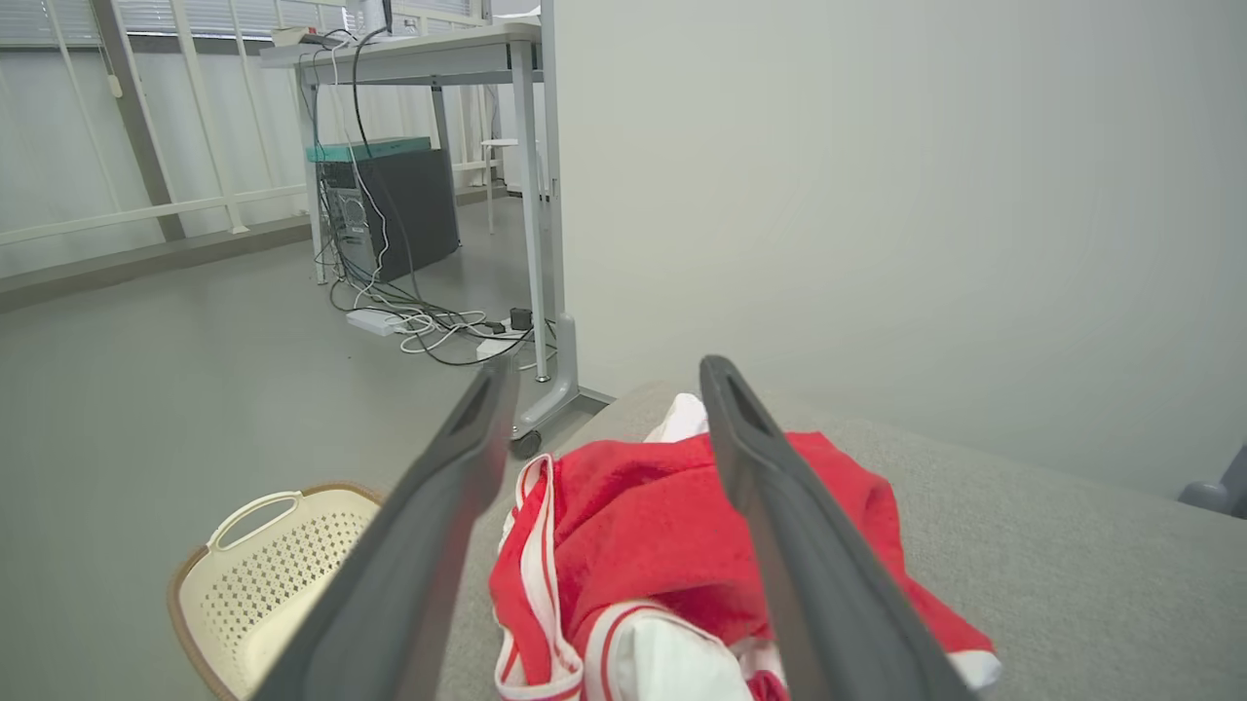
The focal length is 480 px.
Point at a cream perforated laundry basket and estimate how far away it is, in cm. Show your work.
Pixel: (264, 574)
Endpoints: (193, 664), (314, 486)
Span in pixels = √((314 - 193)² + (664 - 486)²) = 215 px
True span ≈ 25.7 cm
Distance = focal length · true span / span in pixels = 480 · 25.7 / 215 = 57.4 cm
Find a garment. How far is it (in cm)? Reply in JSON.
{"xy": [643, 517], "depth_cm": 22.6}
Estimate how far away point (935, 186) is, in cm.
57.2
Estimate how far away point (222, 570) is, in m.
0.591
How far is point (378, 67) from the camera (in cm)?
127.2
